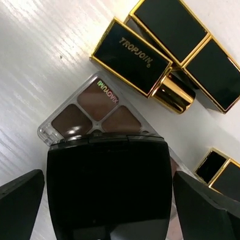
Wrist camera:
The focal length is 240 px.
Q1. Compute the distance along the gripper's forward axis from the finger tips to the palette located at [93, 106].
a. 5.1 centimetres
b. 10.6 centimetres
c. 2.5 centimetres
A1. c

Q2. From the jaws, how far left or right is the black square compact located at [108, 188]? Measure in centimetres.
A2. right by 0.2 centimetres

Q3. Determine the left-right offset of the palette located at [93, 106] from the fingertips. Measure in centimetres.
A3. left by 0.8 centimetres

